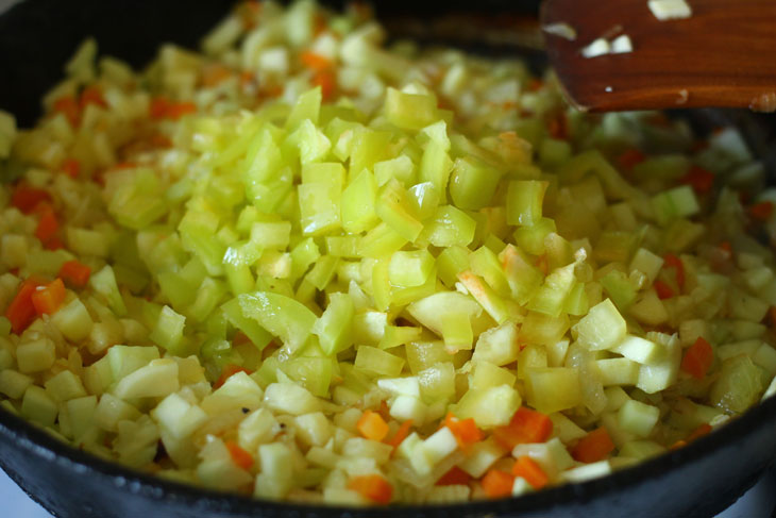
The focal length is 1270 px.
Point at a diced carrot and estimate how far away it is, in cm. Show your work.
Position in the image: (524, 429)
Edges: (493, 437), (552, 421)
Size in pixels = √((552 - 493)² + (437 - 421)²) = 61 px
Actual size ≈ 1.4 cm
Depth = focal length × actual size / size in pixels = 1270 × 1.4 / 61 = 29.1 cm
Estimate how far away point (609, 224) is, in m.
0.352
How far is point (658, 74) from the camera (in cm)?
35.0
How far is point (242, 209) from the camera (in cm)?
34.5
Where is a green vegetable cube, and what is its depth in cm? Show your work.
Position in the image: (601, 327)
Edges: (579, 344), (619, 313)
Size in pixels = √((619 - 579)² + (344 - 313)²) = 51 px
Actual size ≈ 1.2 cm
Depth = focal length × actual size / size in pixels = 1270 × 1.2 / 51 = 29.9 cm
